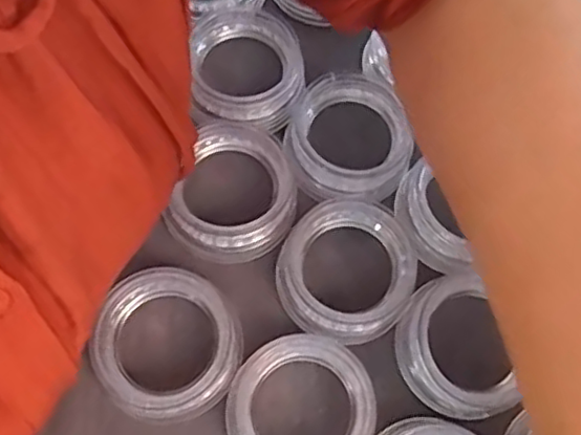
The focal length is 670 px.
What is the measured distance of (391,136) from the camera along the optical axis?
0.36 m

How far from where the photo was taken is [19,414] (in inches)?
10.10

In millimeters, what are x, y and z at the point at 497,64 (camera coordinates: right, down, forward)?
(72, -53, 226)

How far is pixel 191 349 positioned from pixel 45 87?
157mm

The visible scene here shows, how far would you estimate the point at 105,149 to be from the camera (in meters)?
0.24

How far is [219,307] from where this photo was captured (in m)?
0.31

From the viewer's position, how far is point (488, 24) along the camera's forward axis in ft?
0.74

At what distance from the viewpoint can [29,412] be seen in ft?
0.85

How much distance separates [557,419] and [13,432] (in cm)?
19.5

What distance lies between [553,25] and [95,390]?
0.826 feet

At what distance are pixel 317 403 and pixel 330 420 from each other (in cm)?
1.0

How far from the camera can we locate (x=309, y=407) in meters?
0.32

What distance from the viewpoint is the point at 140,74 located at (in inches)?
9.98

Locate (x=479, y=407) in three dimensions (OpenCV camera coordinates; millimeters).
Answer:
(87, 86, 306)

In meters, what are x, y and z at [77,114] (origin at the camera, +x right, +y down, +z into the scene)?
(-0.071, -0.035, 0.226)

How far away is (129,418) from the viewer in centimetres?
31.6
